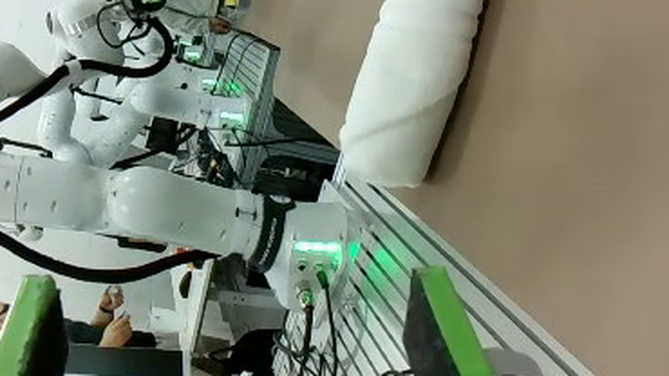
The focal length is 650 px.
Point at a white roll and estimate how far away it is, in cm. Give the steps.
Position in the image: (416, 60)
Opposite edges: (370, 44), (464, 77)
Size in the image = √((464 − 370)² + (77 − 44)²) = 100 px
Physical size ≈ 8.3 cm
Depth = focal length × physical size / size in the image = 650 × 8.3 / 100 = 54.0 cm
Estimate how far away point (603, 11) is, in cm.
37.2
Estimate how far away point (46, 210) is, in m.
0.967
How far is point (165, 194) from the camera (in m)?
1.001
